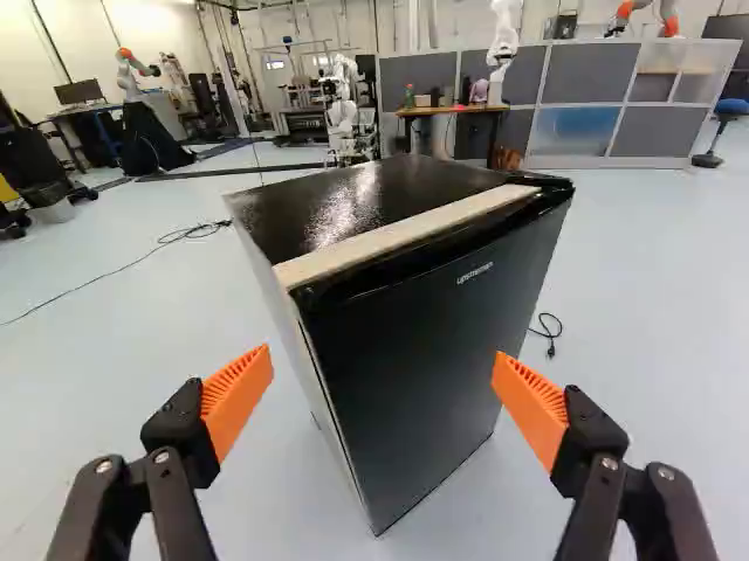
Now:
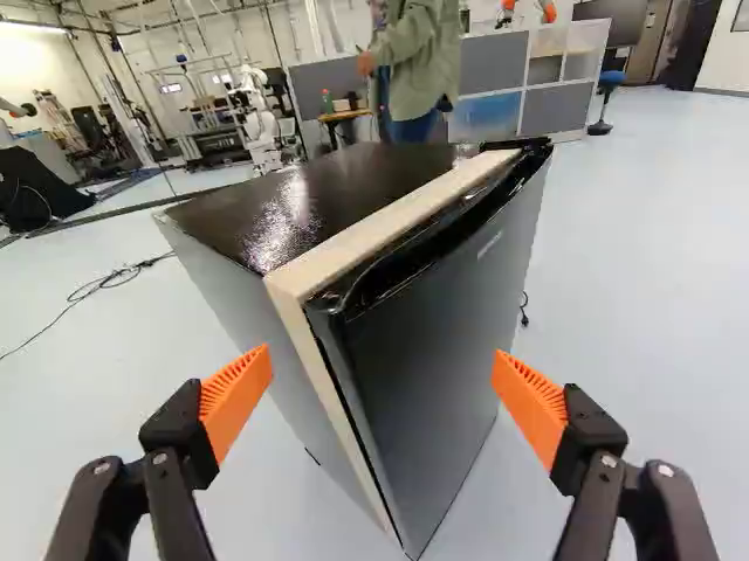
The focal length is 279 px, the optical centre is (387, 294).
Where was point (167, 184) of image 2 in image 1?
[255, 155]
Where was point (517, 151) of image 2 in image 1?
[533, 189]
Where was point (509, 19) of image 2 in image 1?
[622, 28]
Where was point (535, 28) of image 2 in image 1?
[649, 41]
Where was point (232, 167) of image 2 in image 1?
[312, 147]
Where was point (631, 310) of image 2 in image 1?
[676, 368]
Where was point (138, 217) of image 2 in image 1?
[226, 181]
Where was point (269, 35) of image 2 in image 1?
[372, 22]
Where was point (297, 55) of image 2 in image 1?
[395, 44]
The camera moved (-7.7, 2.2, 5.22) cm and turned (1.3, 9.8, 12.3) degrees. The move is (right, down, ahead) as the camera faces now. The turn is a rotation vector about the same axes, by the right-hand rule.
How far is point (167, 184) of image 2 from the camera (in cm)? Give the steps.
Same point in image 1: (255, 155)
Lens distortion: small
Without the rotation = (255, 155) rotated by (-1.3, -9.8, -12.3) degrees = (163, 187)
Shift in x = 163 - 167 = -4 px, too small to triangulate
Estimated depth ≈ 433.2 cm
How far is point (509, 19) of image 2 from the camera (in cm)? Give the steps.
Same point in image 1: (622, 28)
Lens distortion: too large to triangulate
Estimated depth ≈ 294.1 cm
